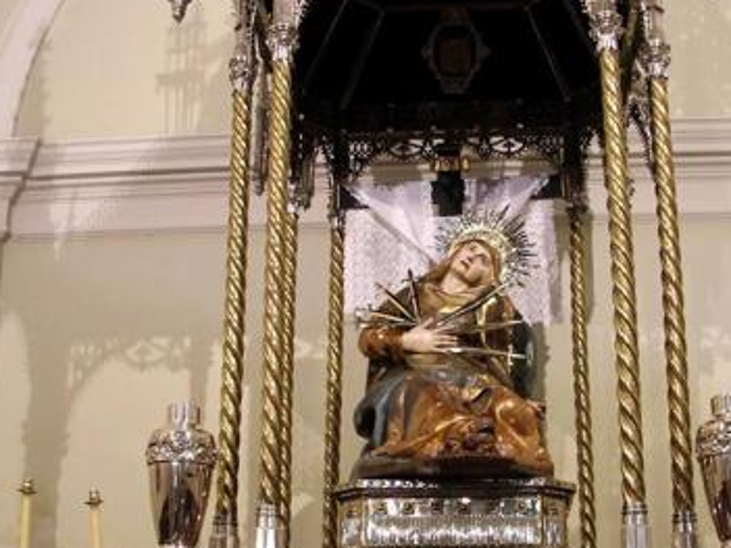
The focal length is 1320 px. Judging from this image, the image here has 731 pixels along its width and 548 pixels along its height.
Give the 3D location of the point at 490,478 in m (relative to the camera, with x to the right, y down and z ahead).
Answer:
(0.55, 0.90, 5.82)

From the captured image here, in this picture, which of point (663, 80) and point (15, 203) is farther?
point (15, 203)

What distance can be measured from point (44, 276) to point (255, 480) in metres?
1.94

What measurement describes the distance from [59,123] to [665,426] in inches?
172

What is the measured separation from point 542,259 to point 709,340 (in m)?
1.15

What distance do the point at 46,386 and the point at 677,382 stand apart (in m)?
4.35

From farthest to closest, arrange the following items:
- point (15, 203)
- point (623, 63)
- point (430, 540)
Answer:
point (15, 203)
point (623, 63)
point (430, 540)

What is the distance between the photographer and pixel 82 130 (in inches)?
347

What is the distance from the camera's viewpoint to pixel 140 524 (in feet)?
26.1

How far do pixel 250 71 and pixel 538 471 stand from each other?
2438 mm

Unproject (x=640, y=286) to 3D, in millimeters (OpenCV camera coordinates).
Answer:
(1671, 75, 7977)

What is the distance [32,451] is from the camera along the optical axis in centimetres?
820

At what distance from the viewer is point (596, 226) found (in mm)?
8093

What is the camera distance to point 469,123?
768 centimetres

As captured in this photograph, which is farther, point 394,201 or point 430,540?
point 394,201

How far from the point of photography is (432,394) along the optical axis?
239 inches

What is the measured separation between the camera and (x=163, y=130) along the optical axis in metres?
8.77

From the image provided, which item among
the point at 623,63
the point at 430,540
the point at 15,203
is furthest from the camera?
the point at 15,203

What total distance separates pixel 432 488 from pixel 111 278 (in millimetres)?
3388

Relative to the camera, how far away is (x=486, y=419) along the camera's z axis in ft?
19.6

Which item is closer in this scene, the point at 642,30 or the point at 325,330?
the point at 642,30

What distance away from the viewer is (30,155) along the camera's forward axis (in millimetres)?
8553

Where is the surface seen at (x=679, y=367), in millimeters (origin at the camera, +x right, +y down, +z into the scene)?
(1315, 391, 5472)
